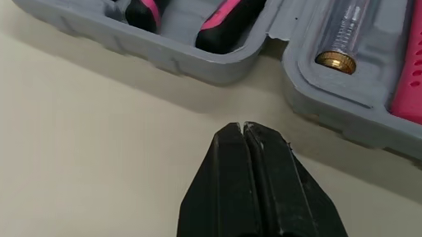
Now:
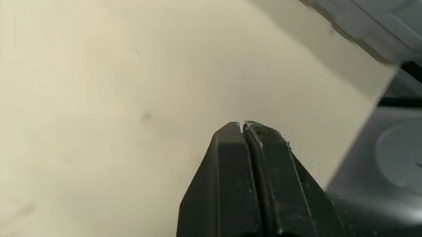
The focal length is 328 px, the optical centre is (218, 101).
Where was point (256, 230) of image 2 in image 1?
on the gripper
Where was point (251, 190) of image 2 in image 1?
on the gripper
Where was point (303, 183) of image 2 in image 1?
on the gripper
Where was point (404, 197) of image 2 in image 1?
out of view
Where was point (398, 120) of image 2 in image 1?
out of view
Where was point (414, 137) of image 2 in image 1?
out of view
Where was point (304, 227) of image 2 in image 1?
on the gripper
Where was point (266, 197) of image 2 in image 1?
on the gripper
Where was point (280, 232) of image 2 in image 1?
on the gripper
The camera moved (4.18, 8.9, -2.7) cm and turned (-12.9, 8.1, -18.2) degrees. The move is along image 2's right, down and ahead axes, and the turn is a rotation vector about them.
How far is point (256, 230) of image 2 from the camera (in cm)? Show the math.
In image 1: it moves with the camera, so can't triangulate
Estimated depth: about 5.8 cm
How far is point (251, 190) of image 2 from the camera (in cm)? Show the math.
In image 1: it moves with the camera, so can't triangulate
Estimated depth: about 6.4 cm
